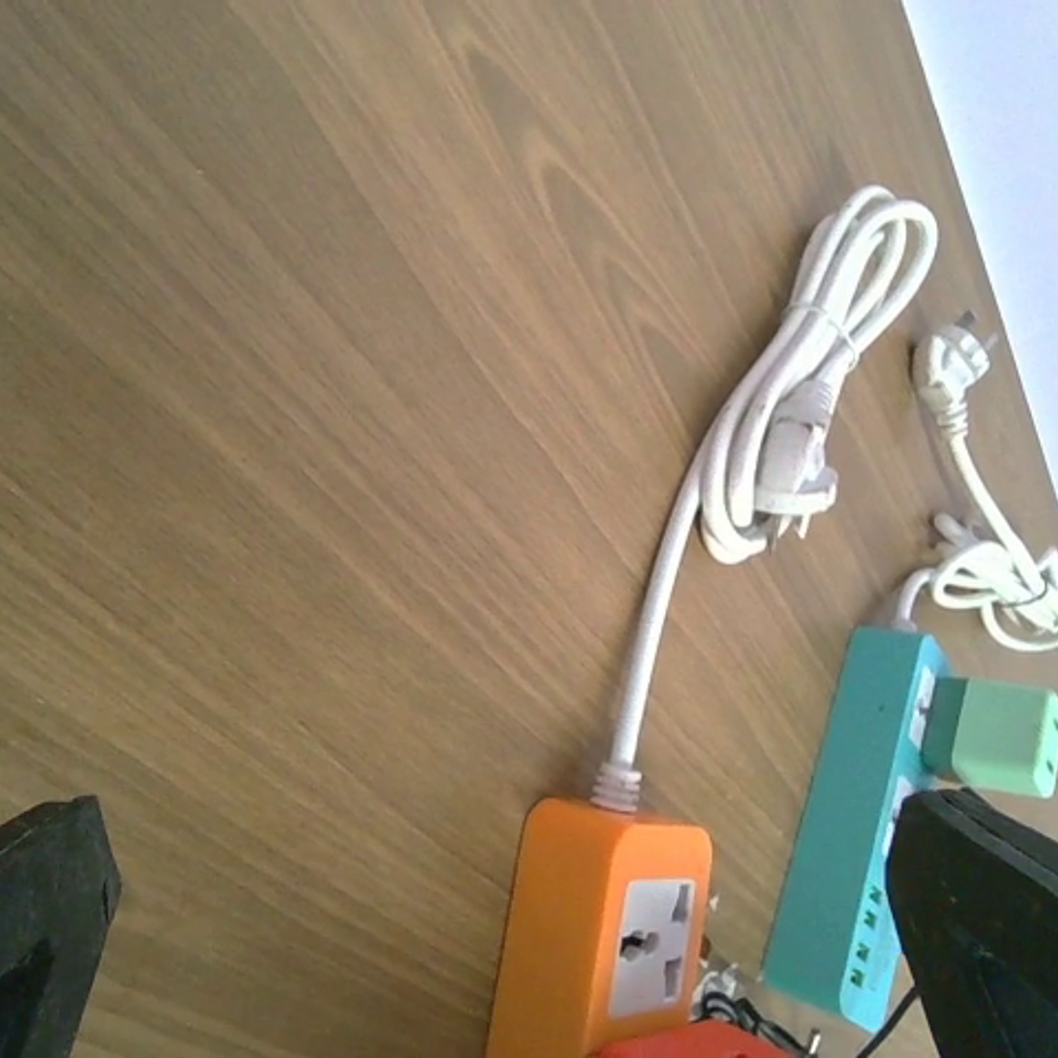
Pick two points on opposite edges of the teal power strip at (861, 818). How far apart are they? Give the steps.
Physical span ≈ 15.4 cm
Endpoints: (821, 1008), (902, 633)
Span in the image = sqrt((902 - 821)^2 + (1008 - 633)^2) = 384 px
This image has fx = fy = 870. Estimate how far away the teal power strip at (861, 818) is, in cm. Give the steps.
Depth = focal length * physical span / span in the image = 870 * 15.4 / 384 = 34.9 cm
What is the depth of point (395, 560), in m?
0.206
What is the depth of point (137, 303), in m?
0.163
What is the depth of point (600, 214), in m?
0.260
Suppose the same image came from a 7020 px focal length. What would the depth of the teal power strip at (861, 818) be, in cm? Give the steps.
Depth = focal length * physical span / span in the image = 7020 * 15.4 / 384 = 281.5 cm
